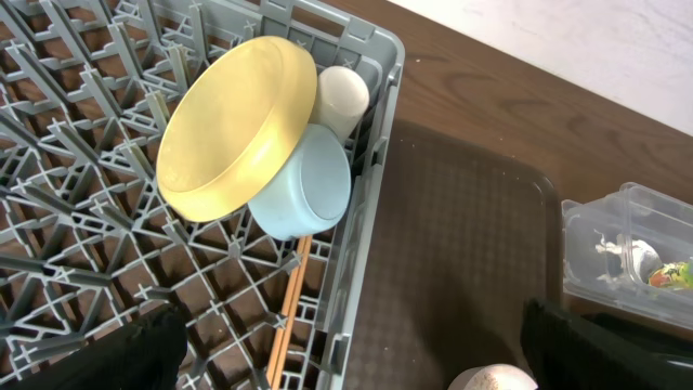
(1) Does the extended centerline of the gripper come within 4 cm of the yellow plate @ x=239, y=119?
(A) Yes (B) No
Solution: B
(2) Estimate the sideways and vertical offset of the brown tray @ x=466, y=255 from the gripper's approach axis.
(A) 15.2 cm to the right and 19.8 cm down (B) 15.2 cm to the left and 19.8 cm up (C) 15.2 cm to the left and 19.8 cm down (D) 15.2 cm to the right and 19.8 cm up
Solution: A
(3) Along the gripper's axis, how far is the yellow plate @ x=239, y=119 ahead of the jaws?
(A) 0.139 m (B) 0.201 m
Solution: B
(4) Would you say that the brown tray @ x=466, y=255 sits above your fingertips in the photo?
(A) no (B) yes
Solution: B
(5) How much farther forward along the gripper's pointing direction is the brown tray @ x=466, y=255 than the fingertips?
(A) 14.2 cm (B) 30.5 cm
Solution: B
